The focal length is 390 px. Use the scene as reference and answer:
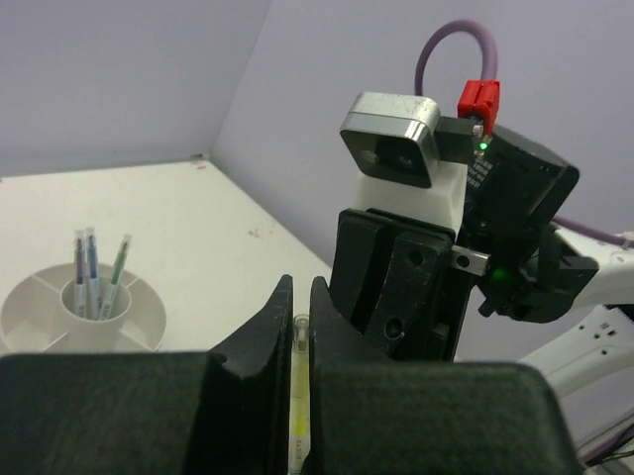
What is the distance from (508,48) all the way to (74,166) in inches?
31.40

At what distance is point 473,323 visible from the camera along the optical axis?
0.771 metres

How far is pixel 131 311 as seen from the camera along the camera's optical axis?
17.74 inches

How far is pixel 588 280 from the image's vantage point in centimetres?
28.7

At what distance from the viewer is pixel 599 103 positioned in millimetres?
595

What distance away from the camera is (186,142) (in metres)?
0.917

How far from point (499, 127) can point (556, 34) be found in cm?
51.8

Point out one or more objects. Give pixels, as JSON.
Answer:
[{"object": "round white organiser", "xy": [139, 332]}]

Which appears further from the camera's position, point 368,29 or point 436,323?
point 368,29

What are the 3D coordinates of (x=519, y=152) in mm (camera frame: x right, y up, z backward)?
(114, 51, -222)

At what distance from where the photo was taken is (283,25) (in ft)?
2.734

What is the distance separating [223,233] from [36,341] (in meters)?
0.414

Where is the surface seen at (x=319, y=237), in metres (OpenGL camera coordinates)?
(-0.009, 0.008, -0.902)

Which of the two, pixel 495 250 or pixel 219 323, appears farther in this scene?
pixel 219 323

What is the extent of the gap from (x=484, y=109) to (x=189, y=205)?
0.696 metres

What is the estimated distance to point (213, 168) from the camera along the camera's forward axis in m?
0.938

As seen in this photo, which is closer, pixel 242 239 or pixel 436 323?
pixel 436 323

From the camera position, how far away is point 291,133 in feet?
2.887
